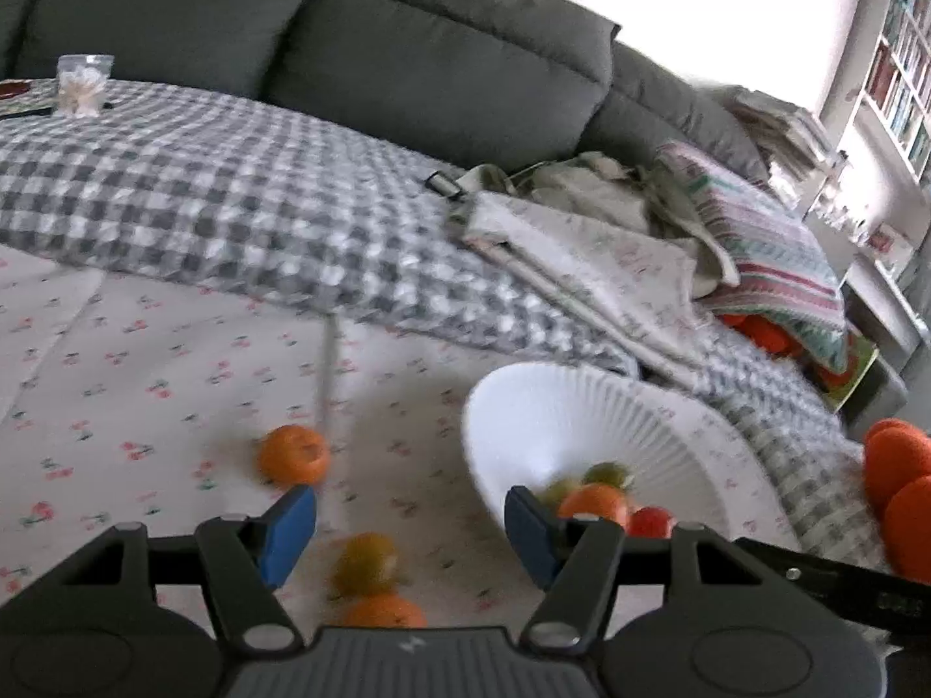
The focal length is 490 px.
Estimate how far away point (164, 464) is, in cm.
23.2
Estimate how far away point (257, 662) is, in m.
0.05
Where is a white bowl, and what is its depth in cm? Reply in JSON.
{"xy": [538, 423], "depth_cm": 33.7}
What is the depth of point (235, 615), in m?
0.06
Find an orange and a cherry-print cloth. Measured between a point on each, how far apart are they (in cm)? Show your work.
Orange: pixel (295, 455), depth ≈ 24.1 cm
Cherry-print cloth: pixel (64, 402), depth ≈ 23.1 cm
Gap across the image ≈ 14.6 cm
Depth gap = 24.1 - 23.1 = 1.0 cm
Total distance = √(gap across the image² + depth gap²) = √(14.6² + 1.0²) = 14.6 cm
